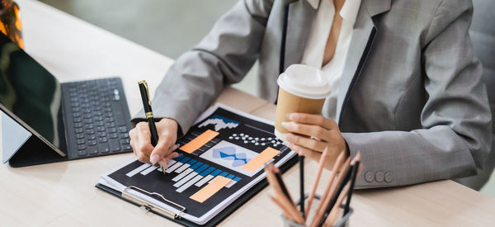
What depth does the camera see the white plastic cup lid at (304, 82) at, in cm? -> 119.0cm.
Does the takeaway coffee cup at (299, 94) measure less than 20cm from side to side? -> Yes.
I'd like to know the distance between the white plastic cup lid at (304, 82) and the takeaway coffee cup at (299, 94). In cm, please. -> 2.1cm.
